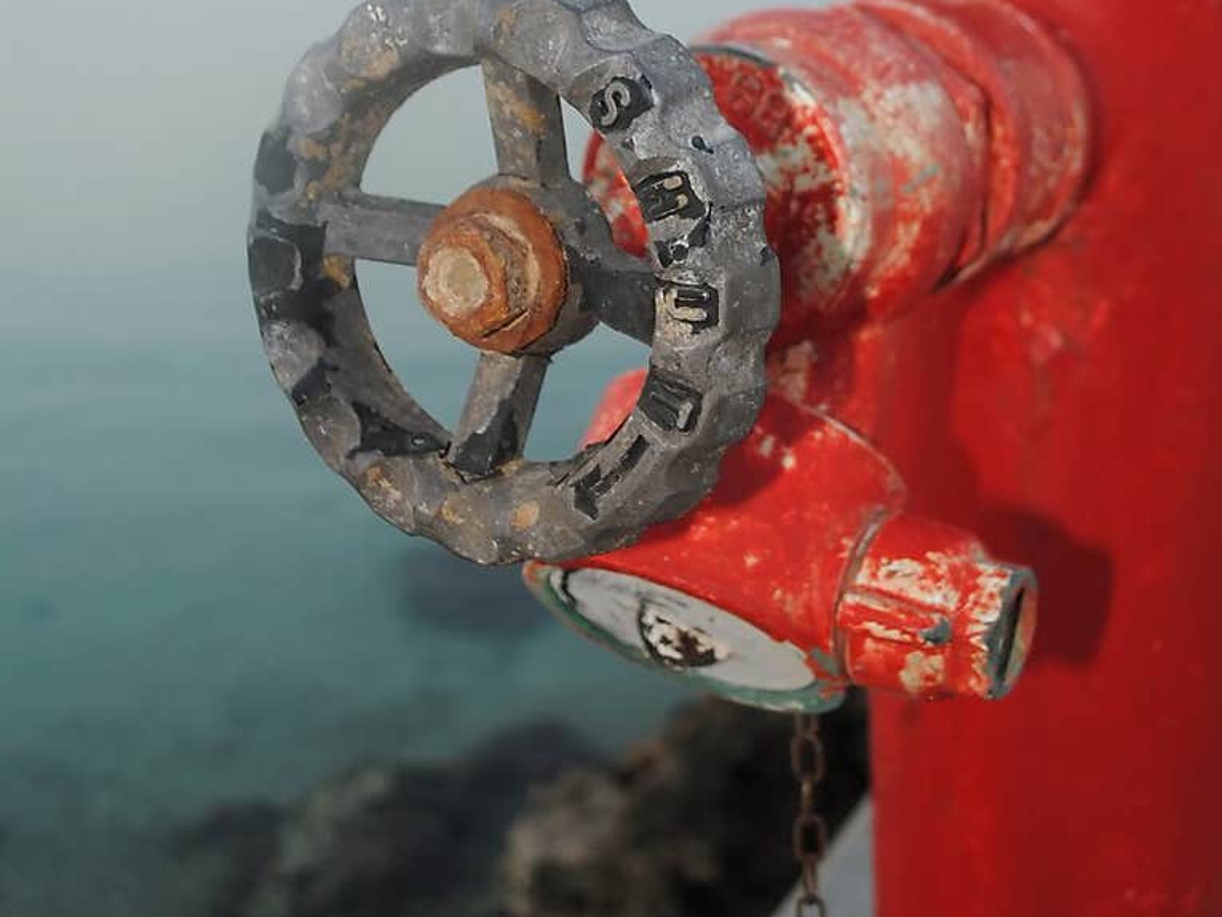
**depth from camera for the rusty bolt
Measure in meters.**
0.636m.

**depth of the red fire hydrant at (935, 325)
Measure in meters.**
Roughly 0.863m.

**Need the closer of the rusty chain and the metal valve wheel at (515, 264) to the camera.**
The metal valve wheel is closest.

